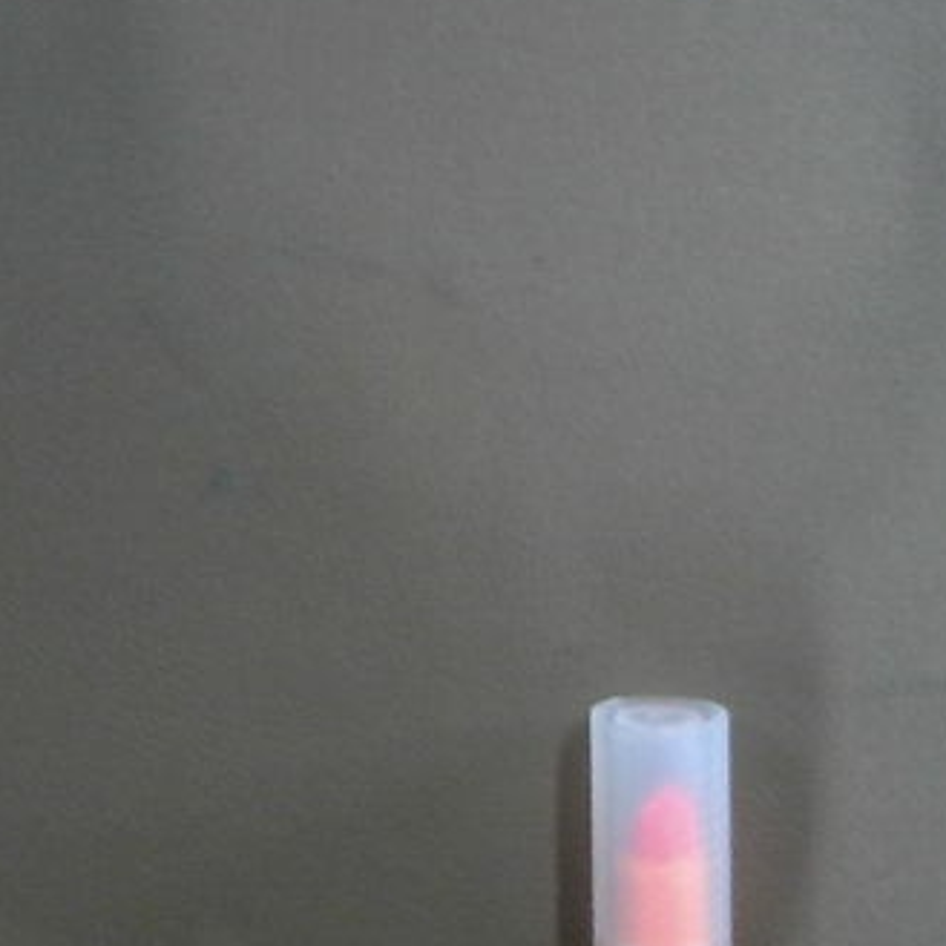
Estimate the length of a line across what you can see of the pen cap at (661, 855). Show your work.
Actual span ≈ 1.5 cm
Edges: (594, 856), (730, 854)
Apparent span = sqrt((730 - 594)^2 + (856 - 854)^2) = 136 px
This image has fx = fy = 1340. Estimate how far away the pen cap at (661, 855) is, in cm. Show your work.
Depth = focal length * actual span / apparent span = 1340 * 1.5 / 136 = 14.8 cm
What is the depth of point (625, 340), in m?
0.159
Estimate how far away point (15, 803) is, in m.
0.157
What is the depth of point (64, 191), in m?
0.160
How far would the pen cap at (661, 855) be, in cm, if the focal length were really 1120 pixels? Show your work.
Depth = focal length * actual span / apparent span = 1120 * 1.5 / 136 = 12.4 cm
